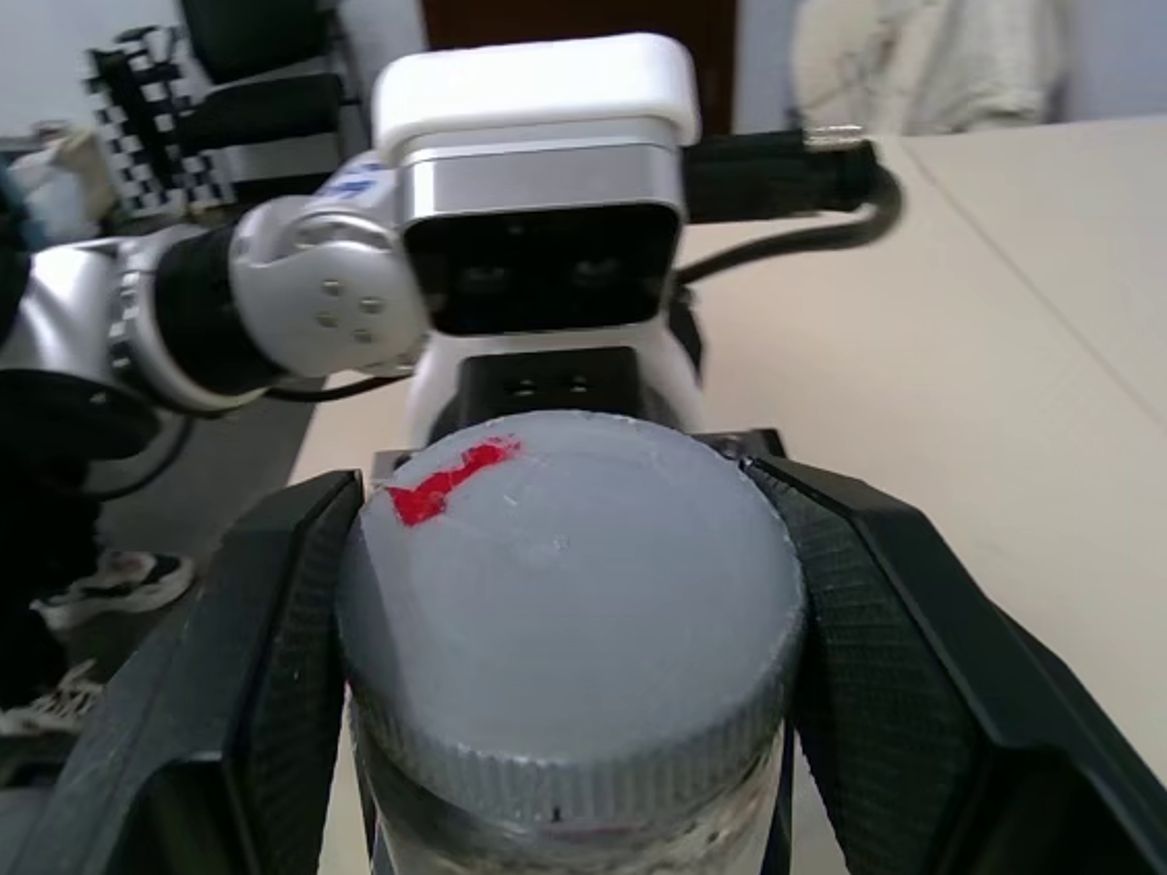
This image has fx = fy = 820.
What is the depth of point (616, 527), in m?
0.082
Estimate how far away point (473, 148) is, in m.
0.119
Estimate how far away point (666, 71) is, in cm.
12.0
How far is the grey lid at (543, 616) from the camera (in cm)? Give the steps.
Real span ≈ 4.4 cm
Opposite edges: (340, 616), (803, 616)
Span in the image = 803 − 340 = 463 px
Depth = focal length × real span / span in the image = 820 × 4.4 / 463 = 7.8 cm
